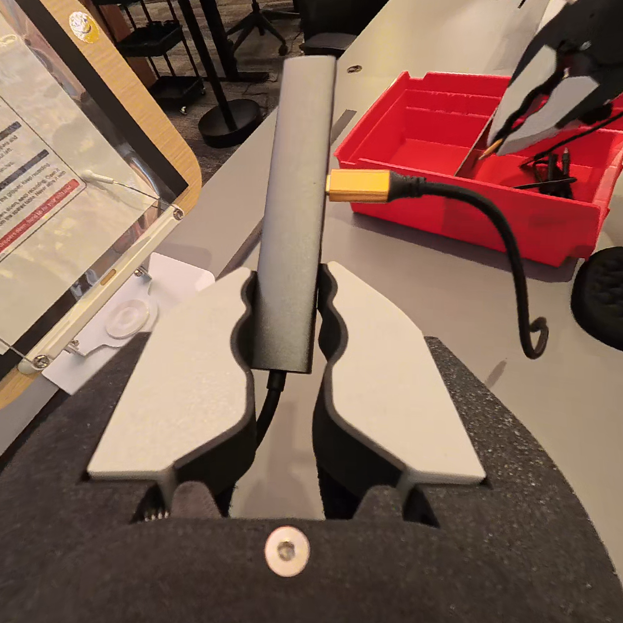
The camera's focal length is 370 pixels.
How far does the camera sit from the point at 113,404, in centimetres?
7.3
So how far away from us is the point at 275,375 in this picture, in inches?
4.8
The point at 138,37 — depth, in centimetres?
210.0
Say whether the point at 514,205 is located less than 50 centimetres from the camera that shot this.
yes
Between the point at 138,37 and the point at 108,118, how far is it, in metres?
2.469
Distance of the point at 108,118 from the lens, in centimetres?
33.6
